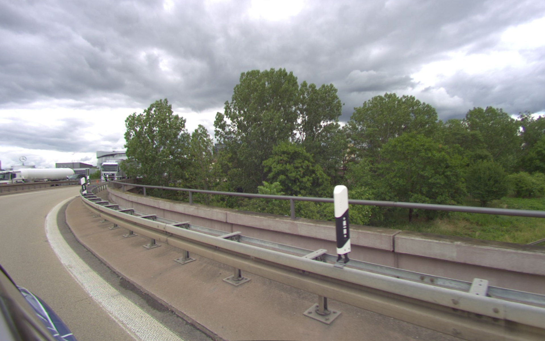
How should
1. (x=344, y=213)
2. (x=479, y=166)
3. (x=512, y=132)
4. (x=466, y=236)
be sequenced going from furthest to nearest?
(x=512, y=132) → (x=479, y=166) → (x=466, y=236) → (x=344, y=213)

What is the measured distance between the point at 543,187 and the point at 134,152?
73194 millimetres

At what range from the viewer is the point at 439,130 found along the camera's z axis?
6311 cm

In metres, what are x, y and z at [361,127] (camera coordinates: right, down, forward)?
(19.18, -8.43, 58.19)

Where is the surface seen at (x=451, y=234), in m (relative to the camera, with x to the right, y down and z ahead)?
(23.10, 7.96, 35.66)

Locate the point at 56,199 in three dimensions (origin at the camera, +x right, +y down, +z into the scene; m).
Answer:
(-12.30, 1.71, 16.43)

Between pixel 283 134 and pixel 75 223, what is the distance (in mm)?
33131

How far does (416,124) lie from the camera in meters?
54.2

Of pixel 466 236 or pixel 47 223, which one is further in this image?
pixel 466 236

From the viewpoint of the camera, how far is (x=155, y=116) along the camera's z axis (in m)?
38.2

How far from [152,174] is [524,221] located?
170ft

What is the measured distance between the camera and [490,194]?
152 feet

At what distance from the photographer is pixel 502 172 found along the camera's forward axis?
148 ft

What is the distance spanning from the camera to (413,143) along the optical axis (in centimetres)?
3586

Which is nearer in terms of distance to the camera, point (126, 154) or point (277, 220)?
point (277, 220)

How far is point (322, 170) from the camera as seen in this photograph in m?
35.8

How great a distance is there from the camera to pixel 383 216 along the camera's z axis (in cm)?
3512

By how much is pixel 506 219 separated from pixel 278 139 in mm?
34513

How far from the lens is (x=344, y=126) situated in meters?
61.2

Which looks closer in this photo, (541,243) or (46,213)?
(46,213)

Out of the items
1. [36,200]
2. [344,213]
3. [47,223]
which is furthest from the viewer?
[344,213]

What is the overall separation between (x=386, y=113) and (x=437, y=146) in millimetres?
21620

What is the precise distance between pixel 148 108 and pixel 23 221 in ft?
112
